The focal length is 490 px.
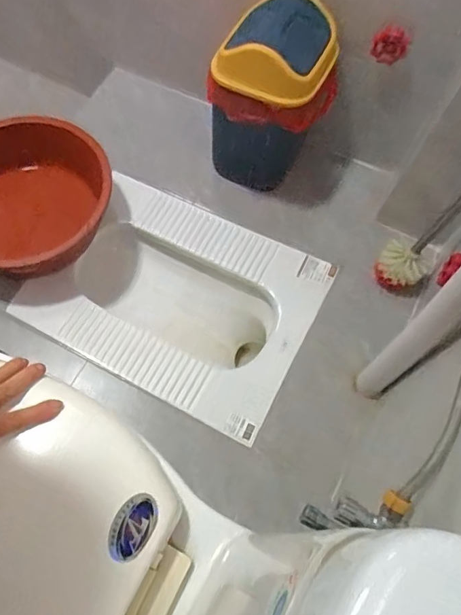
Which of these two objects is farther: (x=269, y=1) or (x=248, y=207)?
(x=248, y=207)

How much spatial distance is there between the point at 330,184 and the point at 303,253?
30.6cm

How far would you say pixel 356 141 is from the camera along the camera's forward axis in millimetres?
1259

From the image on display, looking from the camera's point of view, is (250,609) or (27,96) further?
(27,96)

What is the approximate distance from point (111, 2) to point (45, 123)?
397 mm

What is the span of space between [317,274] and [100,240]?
0.510 metres

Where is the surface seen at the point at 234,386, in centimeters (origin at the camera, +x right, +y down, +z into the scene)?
(0.0, 15.9, 98.5)

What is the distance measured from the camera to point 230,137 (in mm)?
1191

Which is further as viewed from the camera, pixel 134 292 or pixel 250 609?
pixel 134 292

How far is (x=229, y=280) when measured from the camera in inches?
45.03

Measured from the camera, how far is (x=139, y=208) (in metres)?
1.167

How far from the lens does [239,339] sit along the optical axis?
3.902 feet

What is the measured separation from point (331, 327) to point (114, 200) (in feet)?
1.890

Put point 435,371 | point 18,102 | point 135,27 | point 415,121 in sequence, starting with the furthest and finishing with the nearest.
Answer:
point 18,102, point 135,27, point 415,121, point 435,371

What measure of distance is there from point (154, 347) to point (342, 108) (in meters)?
0.721

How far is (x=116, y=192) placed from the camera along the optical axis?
1.155 m

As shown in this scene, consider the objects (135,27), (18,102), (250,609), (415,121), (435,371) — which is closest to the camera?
(250,609)

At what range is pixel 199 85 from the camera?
4.334 ft

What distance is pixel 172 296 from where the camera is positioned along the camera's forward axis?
3.834 ft

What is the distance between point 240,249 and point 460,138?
1.554 feet

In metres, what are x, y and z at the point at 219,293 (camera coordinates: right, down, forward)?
(-0.036, -0.030, 1.164)

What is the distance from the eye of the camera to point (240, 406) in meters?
0.965

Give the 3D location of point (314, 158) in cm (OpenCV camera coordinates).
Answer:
(19.6, -37.6, 133.3)
